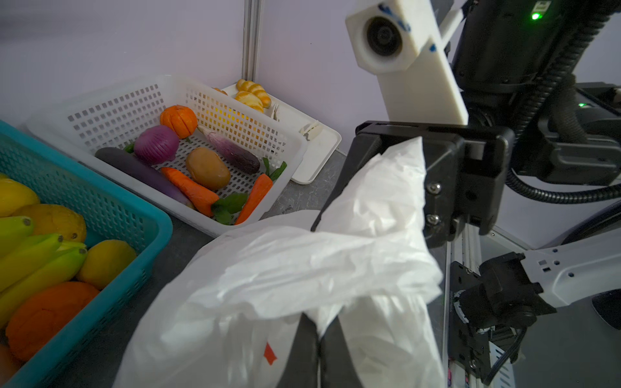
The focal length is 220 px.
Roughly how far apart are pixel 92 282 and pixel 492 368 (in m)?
0.583

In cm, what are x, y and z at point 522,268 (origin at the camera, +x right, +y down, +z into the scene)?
(31.6, 11.0, 33.0)

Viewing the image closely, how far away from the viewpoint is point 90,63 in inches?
14.95

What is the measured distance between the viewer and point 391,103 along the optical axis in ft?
0.479

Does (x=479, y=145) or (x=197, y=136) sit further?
(x=197, y=136)

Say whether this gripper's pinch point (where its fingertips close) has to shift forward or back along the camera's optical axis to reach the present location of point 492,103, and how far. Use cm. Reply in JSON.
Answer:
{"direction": "forward", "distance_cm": 6.7}

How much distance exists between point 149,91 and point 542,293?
0.733 metres

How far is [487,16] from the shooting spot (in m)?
0.140

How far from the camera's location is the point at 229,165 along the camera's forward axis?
1.573ft

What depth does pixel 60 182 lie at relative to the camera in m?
0.290

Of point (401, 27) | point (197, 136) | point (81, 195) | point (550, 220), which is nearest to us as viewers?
point (401, 27)

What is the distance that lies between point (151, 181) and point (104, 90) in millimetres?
173

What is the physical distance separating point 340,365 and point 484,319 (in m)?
0.454

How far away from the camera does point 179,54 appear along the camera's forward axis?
20.00 inches

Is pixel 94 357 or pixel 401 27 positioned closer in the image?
pixel 401 27

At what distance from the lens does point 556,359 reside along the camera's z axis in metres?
0.419

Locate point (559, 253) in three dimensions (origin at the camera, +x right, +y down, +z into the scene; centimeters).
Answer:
(34.4, 8.3, 30.5)

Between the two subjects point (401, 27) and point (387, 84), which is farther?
point (387, 84)

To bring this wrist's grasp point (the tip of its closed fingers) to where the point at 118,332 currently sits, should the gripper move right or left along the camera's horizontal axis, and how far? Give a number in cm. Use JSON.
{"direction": "left", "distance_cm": 24.2}

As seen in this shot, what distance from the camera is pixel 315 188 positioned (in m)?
0.524

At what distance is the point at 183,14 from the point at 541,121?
0.631m

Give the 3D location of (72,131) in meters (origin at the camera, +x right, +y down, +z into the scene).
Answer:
(-0.382, -0.088, 0.344)

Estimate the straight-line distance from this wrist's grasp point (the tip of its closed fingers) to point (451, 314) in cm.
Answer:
44.3

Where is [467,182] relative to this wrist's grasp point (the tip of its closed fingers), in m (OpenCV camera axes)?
(0.094, -0.056, 0.039)

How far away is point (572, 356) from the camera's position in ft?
1.419

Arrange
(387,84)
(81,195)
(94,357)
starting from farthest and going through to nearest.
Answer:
(81,195)
(94,357)
(387,84)

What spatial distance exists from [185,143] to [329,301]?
1.722ft
